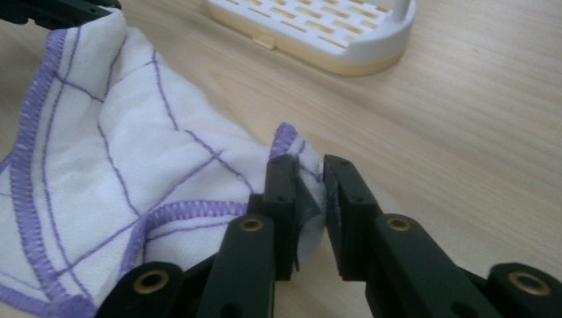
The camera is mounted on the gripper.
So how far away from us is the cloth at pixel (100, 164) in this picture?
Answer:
Approx. 6.3 inches
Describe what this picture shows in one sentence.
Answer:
Black robot gripper jaws are at a corner of a white cloth with purple lines and edging on a light wooden surface, with a slotted white and yellowish plastic object behind it.
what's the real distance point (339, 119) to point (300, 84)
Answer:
Approx. 1.5 inches
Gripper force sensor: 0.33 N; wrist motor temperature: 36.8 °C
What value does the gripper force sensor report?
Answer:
The gripper force sensor reports 0.33 N.
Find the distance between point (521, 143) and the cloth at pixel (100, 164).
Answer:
Approx. 8.8 inches
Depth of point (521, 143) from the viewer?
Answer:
Approx. 5.7 inches
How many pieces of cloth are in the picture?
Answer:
One cloth
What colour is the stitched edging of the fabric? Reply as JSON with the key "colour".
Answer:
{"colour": "purple"}
